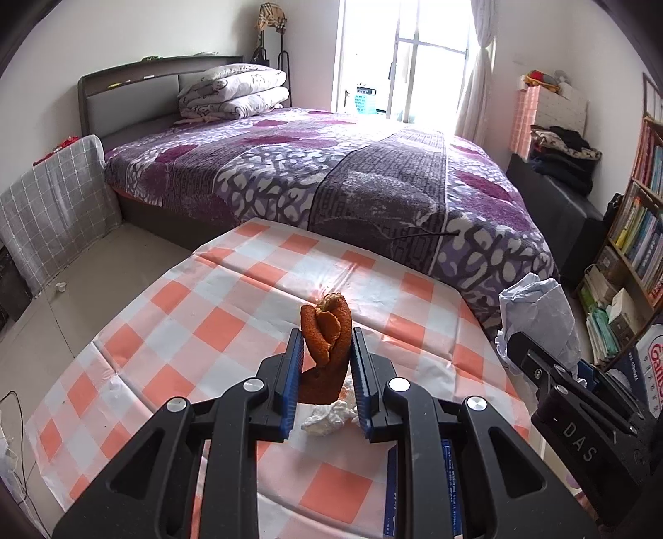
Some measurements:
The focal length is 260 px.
From this vantage point, how far off is the surface at 438,89, in mm?
=> The depth is 1743 mm.
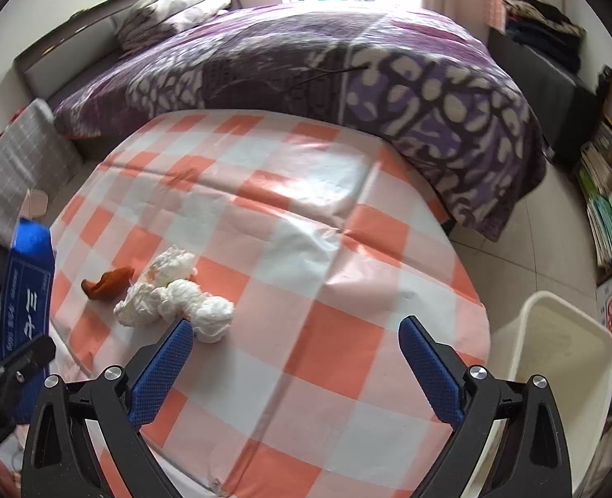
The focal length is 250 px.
From this vantage point, how far off is the surface at 480,348, in mm?
=> The depth is 158 mm.
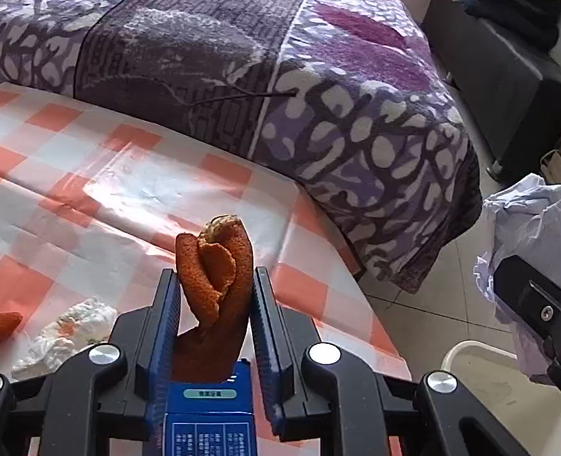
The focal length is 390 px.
From this vantage point, how far off is the surface at 241,122, in mm?
=> The depth is 454 mm.
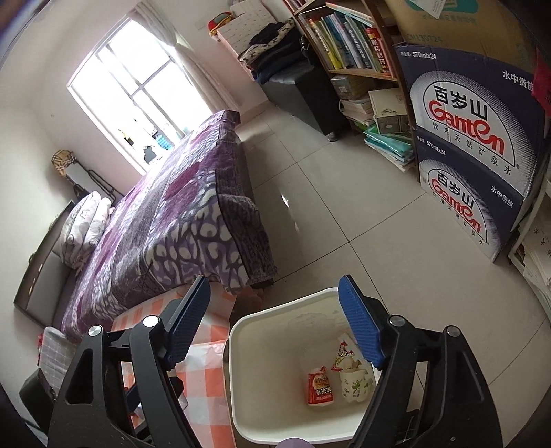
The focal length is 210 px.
From this vantage point, how far off is the surface at 287,334, in mm?
=> The depth is 384 mm.
